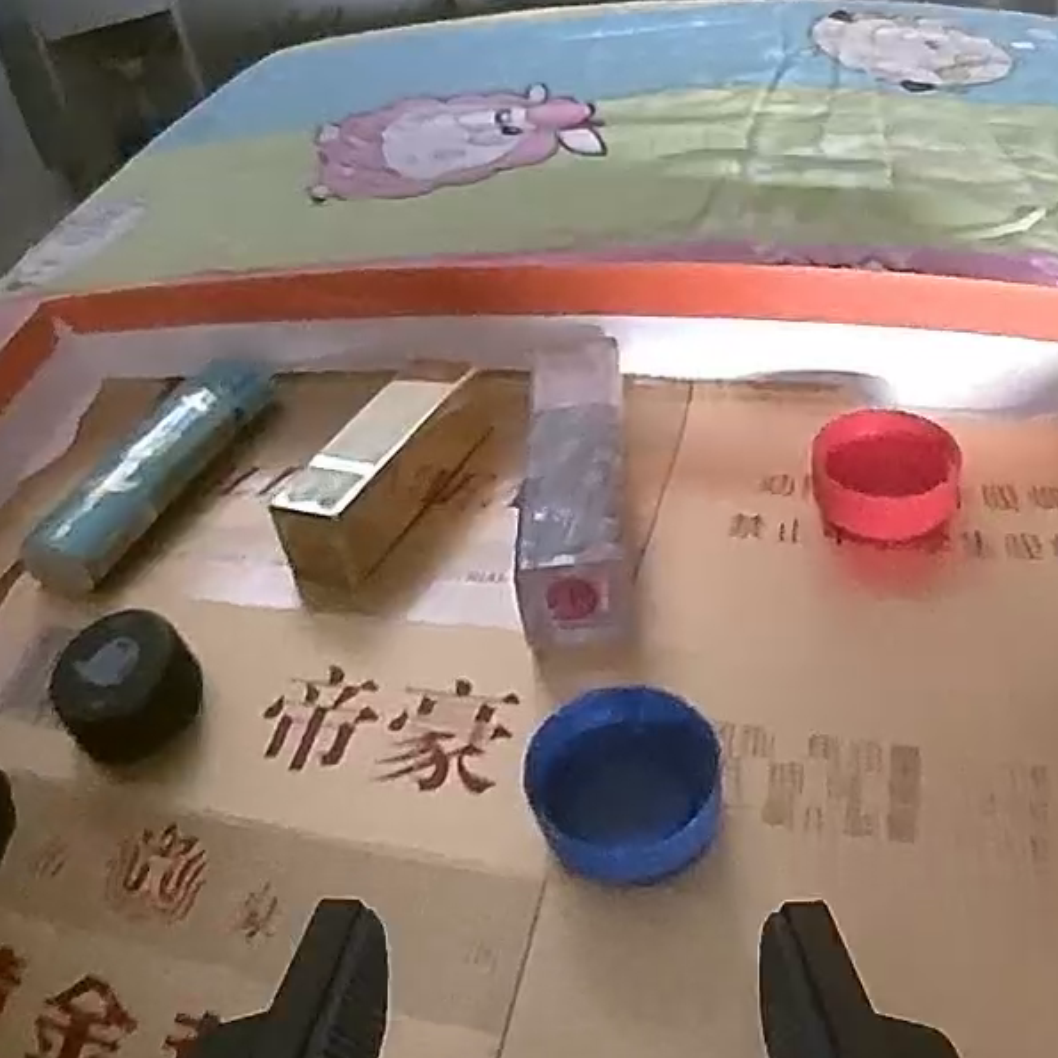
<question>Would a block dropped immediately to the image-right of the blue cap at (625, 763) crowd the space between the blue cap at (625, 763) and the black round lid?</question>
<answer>No</answer>
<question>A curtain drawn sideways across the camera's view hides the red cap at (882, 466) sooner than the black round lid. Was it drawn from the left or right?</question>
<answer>Right</answer>
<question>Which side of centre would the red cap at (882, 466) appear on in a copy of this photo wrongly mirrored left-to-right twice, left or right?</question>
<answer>Right</answer>
